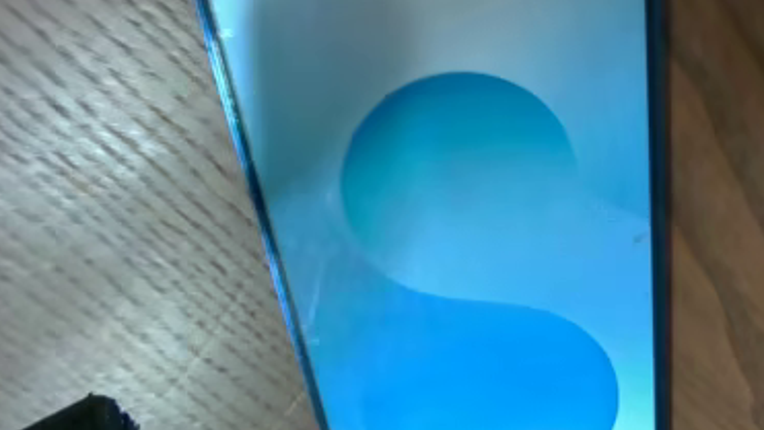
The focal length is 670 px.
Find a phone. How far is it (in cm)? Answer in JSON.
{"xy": [435, 29], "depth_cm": 11.8}
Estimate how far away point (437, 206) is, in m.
0.129
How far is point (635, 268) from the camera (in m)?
0.138
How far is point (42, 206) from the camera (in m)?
0.126
